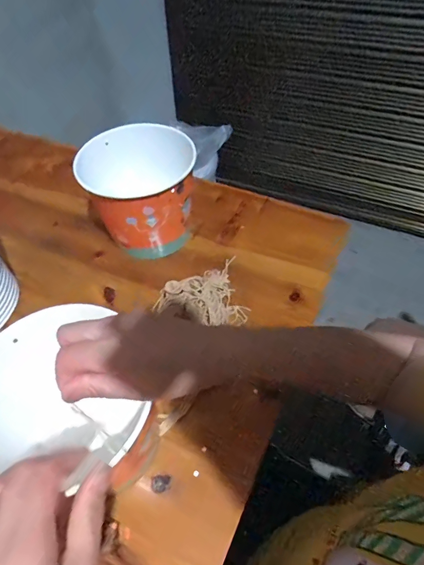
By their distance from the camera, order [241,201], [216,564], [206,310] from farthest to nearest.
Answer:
[241,201]
[206,310]
[216,564]

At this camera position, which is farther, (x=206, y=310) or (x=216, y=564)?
(x=206, y=310)

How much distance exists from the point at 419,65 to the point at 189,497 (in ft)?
1.328

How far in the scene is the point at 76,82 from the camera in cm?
101.2

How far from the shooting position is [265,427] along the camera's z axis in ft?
1.184

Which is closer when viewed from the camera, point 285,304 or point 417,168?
point 417,168

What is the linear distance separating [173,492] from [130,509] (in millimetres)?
46

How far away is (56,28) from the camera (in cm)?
90.8

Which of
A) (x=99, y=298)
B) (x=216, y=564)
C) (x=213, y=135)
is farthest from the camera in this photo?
(x=213, y=135)

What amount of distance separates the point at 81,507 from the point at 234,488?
18.2 cm

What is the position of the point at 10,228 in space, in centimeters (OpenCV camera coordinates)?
(-34.4, -9.1, 59.5)

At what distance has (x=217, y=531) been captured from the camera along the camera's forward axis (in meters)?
0.328

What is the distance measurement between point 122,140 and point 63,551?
0.493 m

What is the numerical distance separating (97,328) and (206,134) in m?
1.105

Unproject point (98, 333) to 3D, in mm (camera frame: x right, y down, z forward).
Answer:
(-83, 37, 252)

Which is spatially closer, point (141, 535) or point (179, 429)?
point (141, 535)

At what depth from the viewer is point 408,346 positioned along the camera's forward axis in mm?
325

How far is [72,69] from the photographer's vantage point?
3.232 ft

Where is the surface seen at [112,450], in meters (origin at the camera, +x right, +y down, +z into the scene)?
(-0.108, 0.185, 0.371)

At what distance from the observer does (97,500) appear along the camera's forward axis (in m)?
0.221

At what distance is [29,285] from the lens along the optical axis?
1.729 ft

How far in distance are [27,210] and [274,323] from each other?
18.27 inches

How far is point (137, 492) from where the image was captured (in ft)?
1.148
